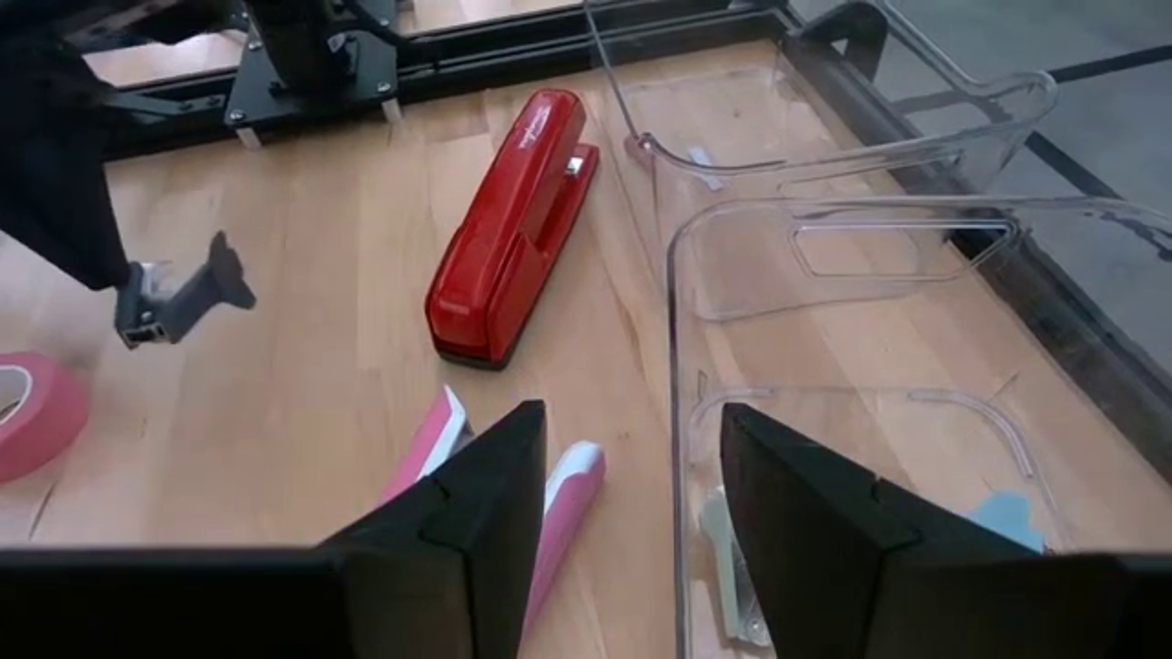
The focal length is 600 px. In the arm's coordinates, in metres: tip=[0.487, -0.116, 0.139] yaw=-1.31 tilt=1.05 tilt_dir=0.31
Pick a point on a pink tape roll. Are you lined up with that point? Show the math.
Pink tape roll: at (43, 392)
Where the gripper would land if it went straight down: (644, 626)
Error right in the image ≈ -0.279 m
Error up in the image ≈ 0.098 m
Image right, in the arm's axes = (cos(yaw), sin(yaw)) = (cos(-1.31), sin(-1.31)) = (0.258, -0.966)
Image up, in the arm's axes = (-sin(yaw), cos(yaw)) = (0.966, 0.258)
Move = error right × image right + error up × image up = -0.279 × (0.258, -0.966) + 0.098 × (0.966, 0.258) = (0.023, 0.295) m
Target = tip + move = (0.487, -0.116) + (0.023, 0.295) = (0.510, 0.179) m
Distance to move = √(0.023² + 0.295²) = 0.296 m
Lined up (within 0.02 m)? 0.296 ≥ 0.02, so no
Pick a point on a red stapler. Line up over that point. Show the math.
Red stapler: at (506, 244)
Where the gripper would land if it went straight down: (644, 626)
Error right in the image ≈ -0.057 m
Error up in the image ≈ 0.159 m
Image right, in the arm's axes = (cos(yaw), sin(yaw)) = (cos(-1.31), sin(-1.31)) = (0.258, -0.966)
Image up, in the arm's axes = (-sin(yaw), cos(yaw)) = (0.966, 0.258)
Move = error right × image right + error up × image up = -0.057 × (0.258, -0.966) + 0.159 × (0.966, 0.258) = (0.139, 0.096) m
Target = tip + move = (0.487, -0.116) + (0.139, 0.096) = (0.626, -0.020) m
Distance to move = √(0.139² + 0.096²) = 0.169 m
Lined up before moving (within 0.02 m)? 0.169 ≥ 0.02, so no
